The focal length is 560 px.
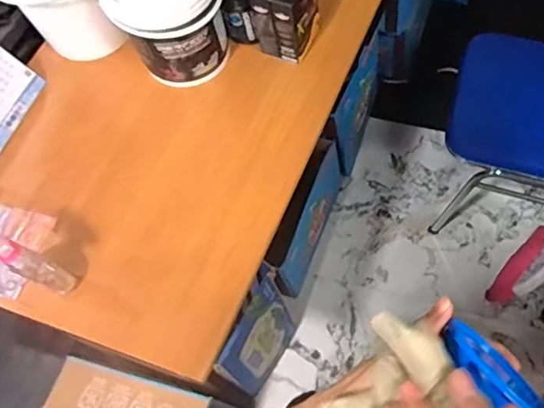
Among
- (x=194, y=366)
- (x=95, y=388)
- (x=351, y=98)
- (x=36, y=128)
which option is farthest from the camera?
(x=351, y=98)

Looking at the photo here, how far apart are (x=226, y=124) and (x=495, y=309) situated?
3.544 feet

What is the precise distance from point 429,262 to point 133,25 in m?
1.174

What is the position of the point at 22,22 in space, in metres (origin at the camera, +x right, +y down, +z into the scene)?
(-0.499, -0.373, 1.292)

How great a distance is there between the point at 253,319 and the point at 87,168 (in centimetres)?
52.3

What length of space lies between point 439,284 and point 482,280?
14.4cm

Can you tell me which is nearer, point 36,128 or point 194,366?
point 194,366

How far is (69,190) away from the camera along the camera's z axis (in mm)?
1128

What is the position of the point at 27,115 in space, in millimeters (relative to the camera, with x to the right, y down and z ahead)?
(-467, -172, 1223)

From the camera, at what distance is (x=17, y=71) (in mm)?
1205

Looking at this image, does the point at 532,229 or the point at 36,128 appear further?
the point at 532,229

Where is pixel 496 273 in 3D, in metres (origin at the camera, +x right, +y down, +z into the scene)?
(0.743, 0.231, 1.728)

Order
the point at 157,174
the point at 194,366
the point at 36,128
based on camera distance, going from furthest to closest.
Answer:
1. the point at 36,128
2. the point at 157,174
3. the point at 194,366

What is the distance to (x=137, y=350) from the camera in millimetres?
960

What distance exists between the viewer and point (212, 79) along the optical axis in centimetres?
119.3

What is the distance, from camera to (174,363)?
93.4 cm

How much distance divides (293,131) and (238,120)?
115 mm

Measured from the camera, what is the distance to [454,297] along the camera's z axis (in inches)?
68.16

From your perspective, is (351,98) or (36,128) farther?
(351,98)

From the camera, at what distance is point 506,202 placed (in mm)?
1855

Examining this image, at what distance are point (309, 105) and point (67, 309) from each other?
0.561 metres

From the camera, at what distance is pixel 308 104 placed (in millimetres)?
1105

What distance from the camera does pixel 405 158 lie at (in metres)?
2.004
